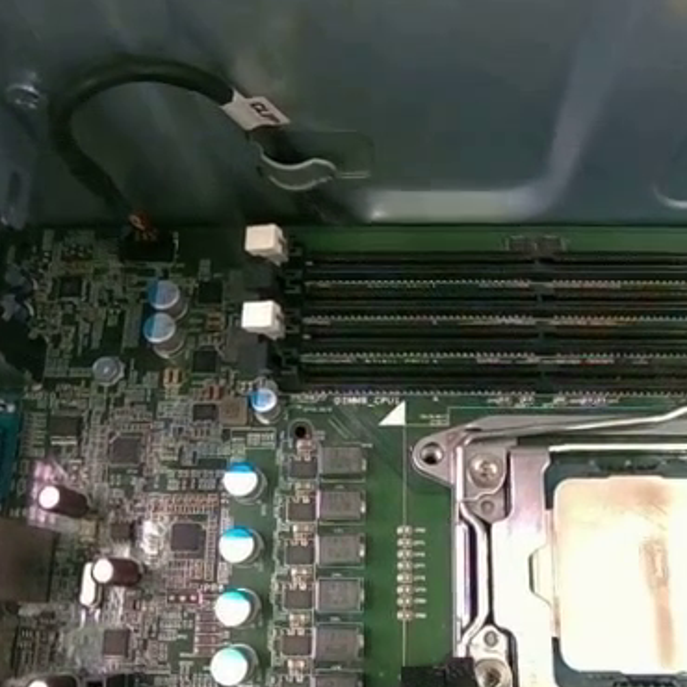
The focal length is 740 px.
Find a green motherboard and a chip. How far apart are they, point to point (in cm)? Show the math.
Green motherboard: pixel (147, 437), depth ≈ 18.1 cm
Chip: pixel (340, 595), depth ≈ 16.5 cm
Difference in the image plane ≈ 6.0 cm
Depth difference = 18.1 - 16.5 = 1.6 cm
Total distance = sqrt(difference in the image plane^2 + depth difference^2) = sqrt(6.0^2 + 1.6^2) = 6.2 cm
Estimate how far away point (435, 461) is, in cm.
18.0
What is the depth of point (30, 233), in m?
0.20
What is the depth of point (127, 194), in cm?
18.2
